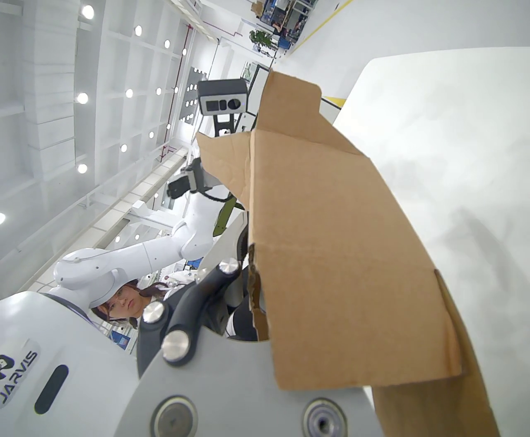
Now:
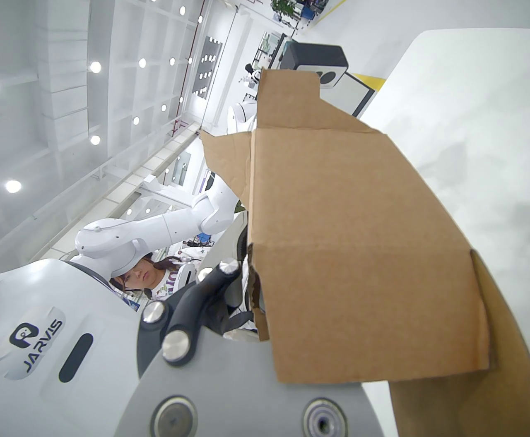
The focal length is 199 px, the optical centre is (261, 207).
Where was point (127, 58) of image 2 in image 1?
[114, 89]
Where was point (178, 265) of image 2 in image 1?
[164, 291]
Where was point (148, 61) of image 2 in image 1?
[135, 91]
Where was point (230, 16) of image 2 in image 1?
[212, 48]
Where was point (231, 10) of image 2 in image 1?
[213, 43]
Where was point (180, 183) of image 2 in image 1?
[170, 207]
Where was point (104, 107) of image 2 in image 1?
[91, 137]
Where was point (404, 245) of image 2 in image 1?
moved
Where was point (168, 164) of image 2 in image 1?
[157, 189]
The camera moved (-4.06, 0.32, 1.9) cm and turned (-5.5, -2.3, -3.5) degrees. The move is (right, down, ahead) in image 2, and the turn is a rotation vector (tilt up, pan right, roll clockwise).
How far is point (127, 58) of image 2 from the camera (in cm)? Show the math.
In image 1: (114, 89)
Lens distortion: too large to triangulate
Depth ≈ 431.4 cm
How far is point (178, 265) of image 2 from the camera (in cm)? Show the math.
In image 1: (164, 291)
Lens distortion: small
With the camera's turn undone = (164, 291) rotated by (5.5, 2.3, 3.5) degrees = (173, 263)
Disparity in x = 173 - 178 = -5 px, too small to triangulate
Depth ≈ 97.6 cm
